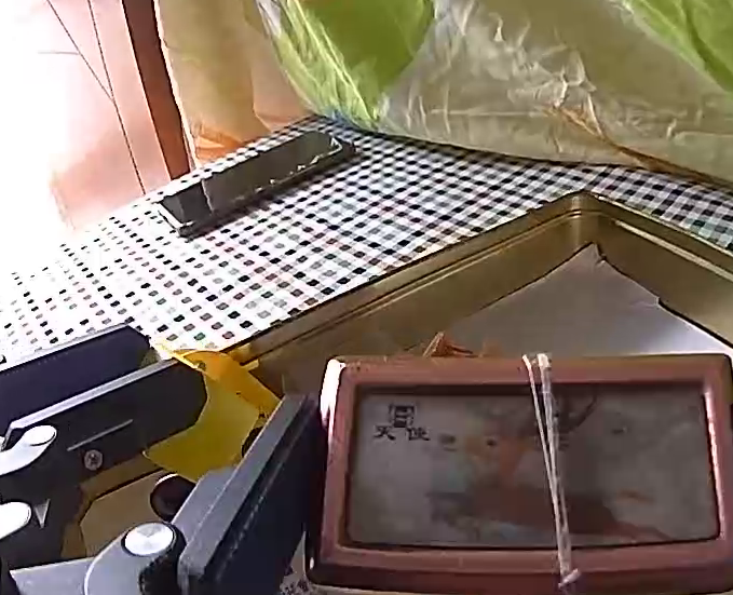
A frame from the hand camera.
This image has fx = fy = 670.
Prompt: How far back from the lens is the spot at pixel (162, 244)?
Response: 47.0 centimetres, roughly.

Prompt: Looking at this photo, would you say the spot at pixel (126, 468) is nearer to the camera than the spot at pixel (715, 576)? Write 1 for yes and 0 for no.
Response: 0

Prompt: So how far away from us is the spot at pixel (642, 578) in this picture?
Response: Around 8.8 centimetres.

Prompt: Say the depth of the spot at pixel (496, 28).
Response: Looks like 41.0 centimetres.

Prompt: Nearer to camera: the spot at pixel (684, 299), or the spot at pixel (326, 23)?
Response: the spot at pixel (684, 299)

Prompt: In the actual world, the spot at pixel (715, 576) is how far from the spot at pixel (684, 299)?
Response: Just about 22.2 centimetres.

Prompt: Please compute the straight-line distance between the spot at pixel (126, 468) and the spot at pixel (496, 28).
Response: The distance is about 34.5 centimetres.

